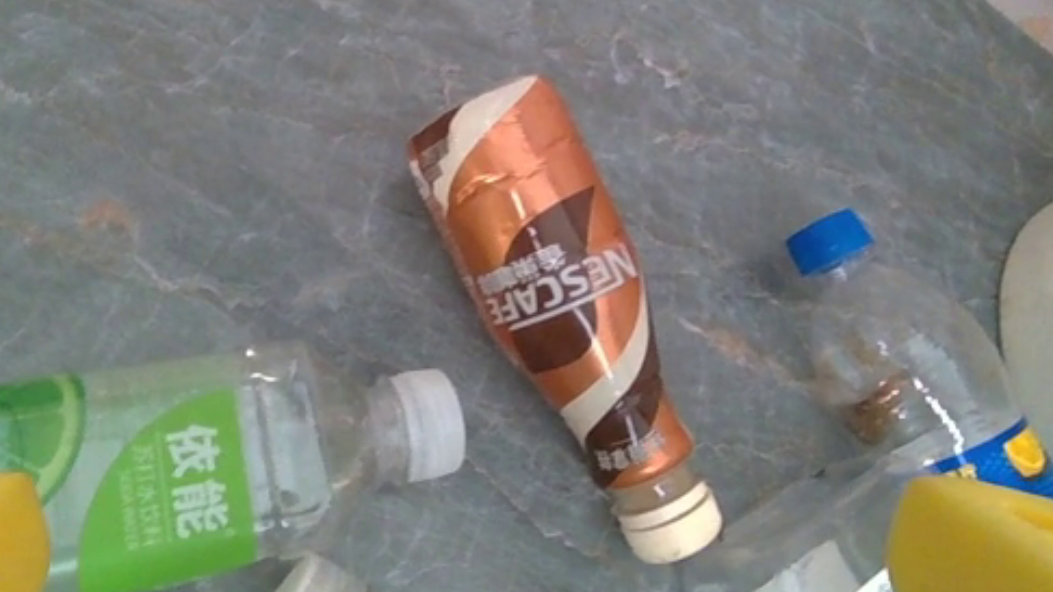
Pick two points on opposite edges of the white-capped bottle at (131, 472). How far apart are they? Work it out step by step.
Real span ≈ 5.4 cm
Endpoints: (117, 369), (149, 590)
Apparent span = √((149 - 117)² + (590 - 369)²) = 223 px
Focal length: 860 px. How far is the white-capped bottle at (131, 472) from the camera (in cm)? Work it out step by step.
Distance = focal length × real span / apparent span = 860 × 5.4 / 223 = 20.8 cm
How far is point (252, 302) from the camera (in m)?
0.289
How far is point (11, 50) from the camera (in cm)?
29.6
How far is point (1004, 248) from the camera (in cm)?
42.0
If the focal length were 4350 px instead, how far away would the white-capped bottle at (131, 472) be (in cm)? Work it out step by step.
Distance = focal length × real span / apparent span = 4350 × 5.4 / 223 = 105.3 cm
